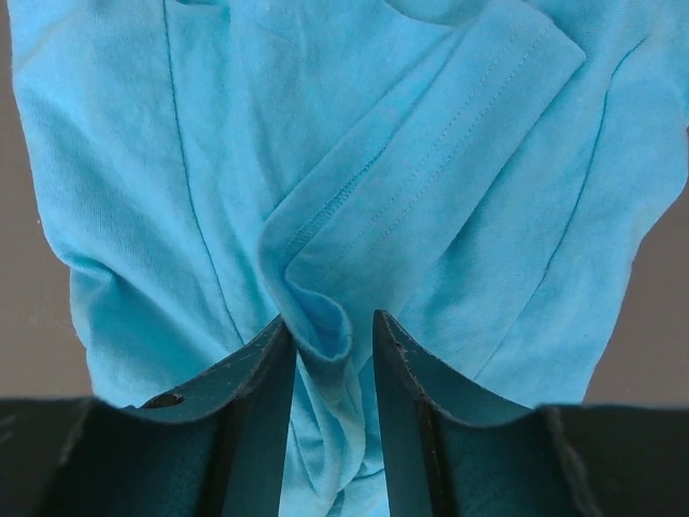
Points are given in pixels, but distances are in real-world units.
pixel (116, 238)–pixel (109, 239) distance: 0.1 in
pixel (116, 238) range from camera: 6.1 in
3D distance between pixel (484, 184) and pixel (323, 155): 2.3 in
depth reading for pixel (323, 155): 5.9 in
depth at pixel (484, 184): 5.7 in
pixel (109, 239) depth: 6.1 in
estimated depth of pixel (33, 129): 5.9 in
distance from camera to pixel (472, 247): 6.0 in
